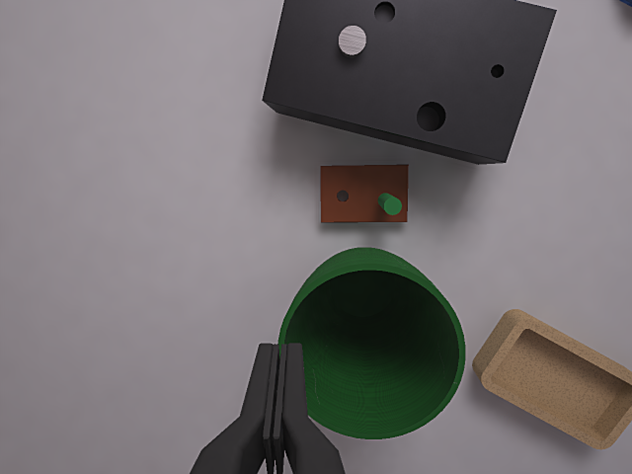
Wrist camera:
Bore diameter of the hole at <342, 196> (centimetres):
1 cm
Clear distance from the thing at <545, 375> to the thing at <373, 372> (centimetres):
7 cm
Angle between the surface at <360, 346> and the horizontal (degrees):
79°
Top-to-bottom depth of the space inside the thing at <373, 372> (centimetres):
12 cm
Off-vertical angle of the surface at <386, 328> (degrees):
13°
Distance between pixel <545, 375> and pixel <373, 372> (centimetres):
15 cm
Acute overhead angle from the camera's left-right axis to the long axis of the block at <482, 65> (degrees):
14°
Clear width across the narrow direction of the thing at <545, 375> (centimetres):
5 cm
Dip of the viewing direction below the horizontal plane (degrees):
80°
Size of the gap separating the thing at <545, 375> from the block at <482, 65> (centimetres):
11 cm
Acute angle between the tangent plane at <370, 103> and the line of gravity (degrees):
90°
